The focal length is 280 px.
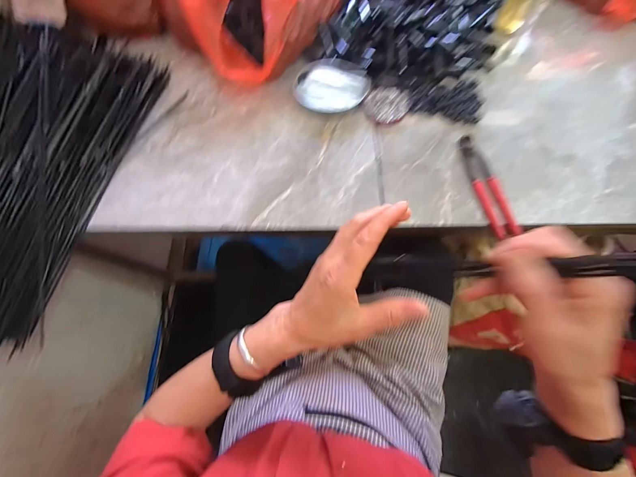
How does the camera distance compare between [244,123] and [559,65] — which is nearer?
[244,123]

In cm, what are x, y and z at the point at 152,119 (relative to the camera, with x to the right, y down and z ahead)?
(-31.2, -22.5, 52.0)

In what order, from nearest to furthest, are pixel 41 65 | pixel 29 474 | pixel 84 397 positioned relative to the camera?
1. pixel 41 65
2. pixel 29 474
3. pixel 84 397

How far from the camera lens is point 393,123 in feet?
1.729

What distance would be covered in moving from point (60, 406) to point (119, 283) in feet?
0.980

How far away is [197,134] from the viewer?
20.20 inches

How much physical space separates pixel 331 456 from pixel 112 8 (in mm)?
780

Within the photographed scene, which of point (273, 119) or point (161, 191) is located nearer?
point (161, 191)

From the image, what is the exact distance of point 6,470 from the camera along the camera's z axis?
0.503 meters

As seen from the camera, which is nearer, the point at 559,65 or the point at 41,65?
the point at 41,65

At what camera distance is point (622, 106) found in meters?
0.558

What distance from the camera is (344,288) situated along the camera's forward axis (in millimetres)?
224

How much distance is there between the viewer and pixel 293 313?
261 millimetres

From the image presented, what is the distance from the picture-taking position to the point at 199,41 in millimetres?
509

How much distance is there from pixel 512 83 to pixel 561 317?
0.562 m

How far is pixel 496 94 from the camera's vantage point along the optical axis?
0.547 metres

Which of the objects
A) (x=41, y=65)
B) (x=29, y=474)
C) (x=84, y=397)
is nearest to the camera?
(x=41, y=65)

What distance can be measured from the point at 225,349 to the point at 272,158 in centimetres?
34.0

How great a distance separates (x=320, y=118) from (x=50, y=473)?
0.927 metres

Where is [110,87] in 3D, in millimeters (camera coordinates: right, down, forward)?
(-376, -273, 499)

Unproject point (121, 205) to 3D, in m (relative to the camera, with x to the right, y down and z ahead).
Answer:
(-0.332, -0.055, 0.464)

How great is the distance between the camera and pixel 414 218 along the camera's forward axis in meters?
0.470

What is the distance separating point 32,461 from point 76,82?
737 mm
